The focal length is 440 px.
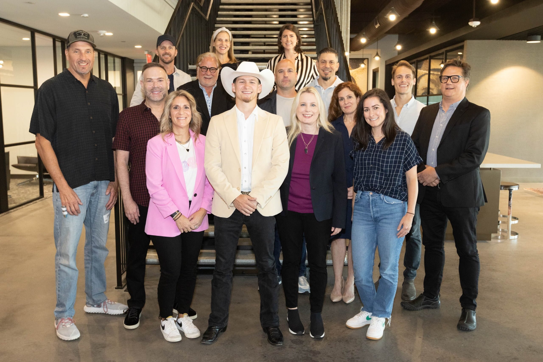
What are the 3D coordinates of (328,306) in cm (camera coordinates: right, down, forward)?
(46, 102, 355)

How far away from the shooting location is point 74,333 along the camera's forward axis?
118 inches

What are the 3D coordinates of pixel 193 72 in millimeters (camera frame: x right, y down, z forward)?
(-1135, -1593, 6422)

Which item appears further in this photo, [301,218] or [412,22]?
[412,22]

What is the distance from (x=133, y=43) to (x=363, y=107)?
26.2 ft

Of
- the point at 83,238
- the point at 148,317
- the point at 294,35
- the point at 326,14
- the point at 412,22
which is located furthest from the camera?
the point at 412,22

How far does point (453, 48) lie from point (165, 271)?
33.9 ft

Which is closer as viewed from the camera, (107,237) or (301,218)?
(301,218)

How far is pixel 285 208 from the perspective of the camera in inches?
117

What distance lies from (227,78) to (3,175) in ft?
18.2

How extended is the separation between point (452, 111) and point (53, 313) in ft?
11.3

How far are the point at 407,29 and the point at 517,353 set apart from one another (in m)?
12.5

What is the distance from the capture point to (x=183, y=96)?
9.53ft

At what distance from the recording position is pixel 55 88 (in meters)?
2.96

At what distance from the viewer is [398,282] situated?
13.3ft

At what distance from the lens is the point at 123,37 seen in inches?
346

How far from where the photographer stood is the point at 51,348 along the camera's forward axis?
2.92 meters

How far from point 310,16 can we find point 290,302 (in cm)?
639

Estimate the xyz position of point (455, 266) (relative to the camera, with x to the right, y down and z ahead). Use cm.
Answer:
(192, 89, 458)

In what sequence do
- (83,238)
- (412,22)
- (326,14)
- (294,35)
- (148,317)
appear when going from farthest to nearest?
(412,22) > (326,14) > (83,238) > (294,35) > (148,317)

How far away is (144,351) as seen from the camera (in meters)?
2.87

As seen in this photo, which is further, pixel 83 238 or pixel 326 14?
pixel 326 14

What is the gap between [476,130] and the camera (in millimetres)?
3105
